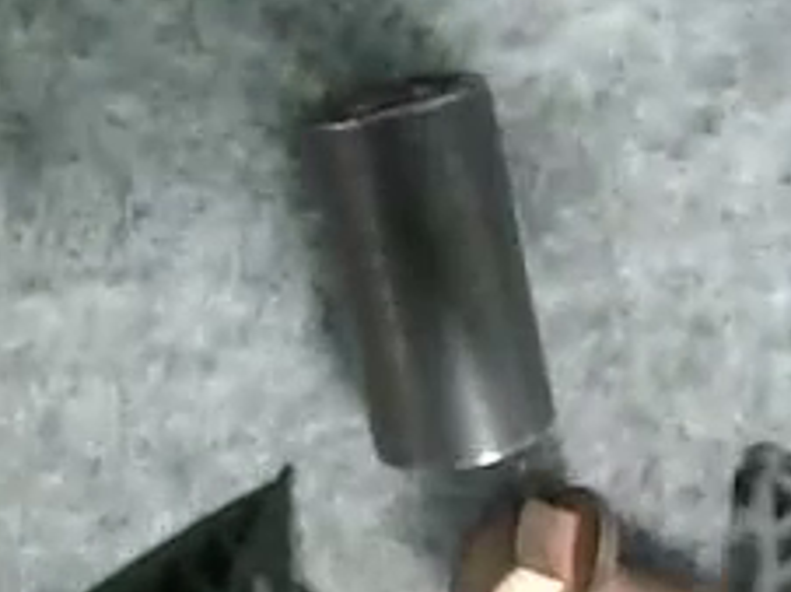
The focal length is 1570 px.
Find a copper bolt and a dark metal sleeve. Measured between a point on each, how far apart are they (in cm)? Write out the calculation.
Copper bolt: pixel (547, 583), depth ≈ 14.7 cm
Dark metal sleeve: pixel (407, 159), depth ≈ 13.5 cm
Offset across the image ≈ 4.1 cm
Depth offset = 14.7 − 13.5 = 1.2 cm
Total distance = √(offset across the image² + depth offset²) = √(4.1² + 1.2²) = 4.3 cm
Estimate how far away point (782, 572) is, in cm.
10.8
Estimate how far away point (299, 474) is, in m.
0.16
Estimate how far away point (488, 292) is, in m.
0.14
